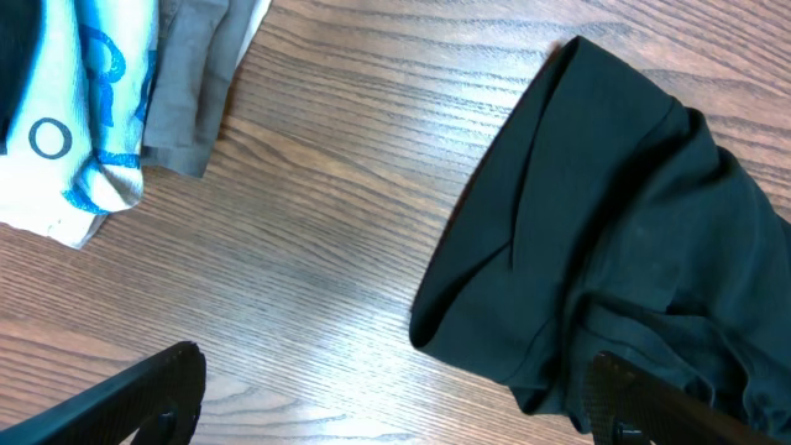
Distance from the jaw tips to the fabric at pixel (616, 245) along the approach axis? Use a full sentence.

The fabric at pixel (616, 245) lies ahead of the gripper tips, along the gripper axis, by 13 cm.

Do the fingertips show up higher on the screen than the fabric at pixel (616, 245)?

No.

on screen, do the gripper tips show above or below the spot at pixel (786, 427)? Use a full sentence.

The gripper tips appear above the spot at pixel (786, 427) in the image.

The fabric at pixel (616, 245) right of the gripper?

yes

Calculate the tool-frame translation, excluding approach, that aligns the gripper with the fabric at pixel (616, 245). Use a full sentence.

The sideways and vertical offset from the gripper's axis to the fabric at pixel (616, 245) is 13 cm right and 4 cm down.

